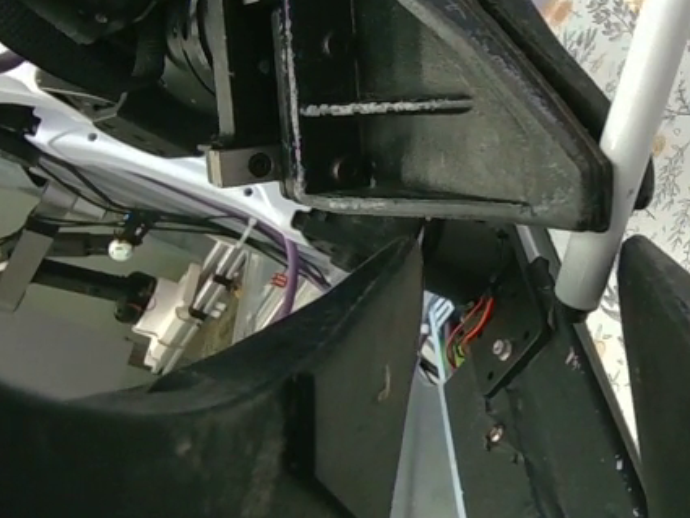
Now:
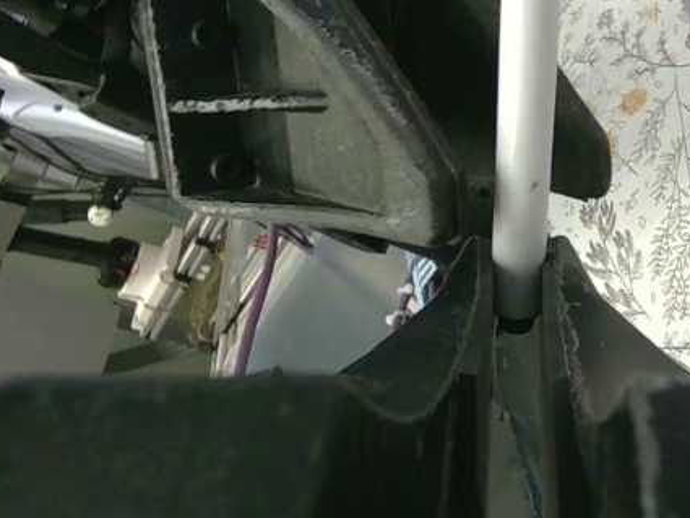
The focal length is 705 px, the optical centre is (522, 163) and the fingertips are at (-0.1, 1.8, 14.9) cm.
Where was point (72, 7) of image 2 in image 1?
[110, 21]
